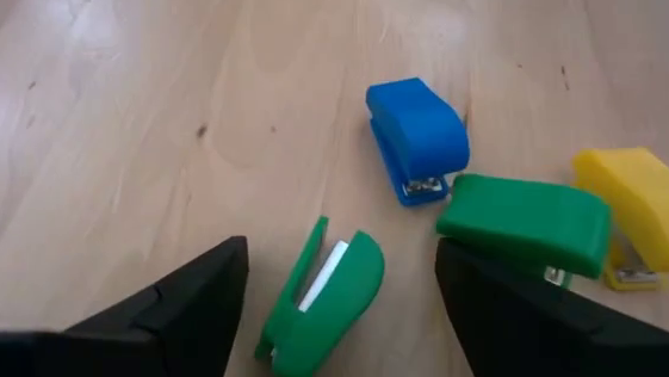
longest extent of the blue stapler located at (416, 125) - 3.4 centimetres
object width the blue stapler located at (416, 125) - 2.4 centimetres
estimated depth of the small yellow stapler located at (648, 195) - 8.9 centimetres
